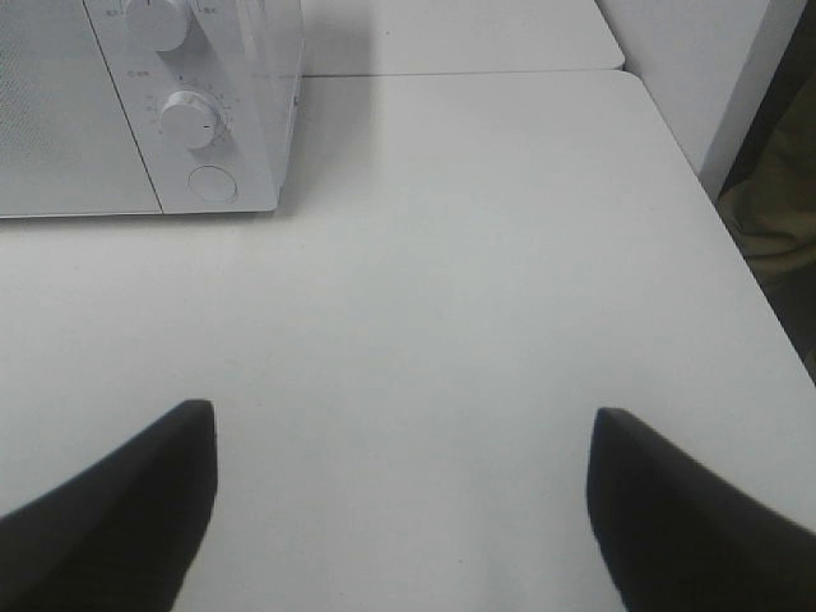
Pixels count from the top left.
Would turning the camera to the left make the microwave at column 145, row 107 drift toward the edge of the frame?
no
If this photo were flipped top-to-bottom, on which side of centre would the microwave at column 145, row 107 be: left or right?
left
If you covered the half of the photo that doesn't show the round button at column 211, row 184, which half would stay visible, left or right?
left
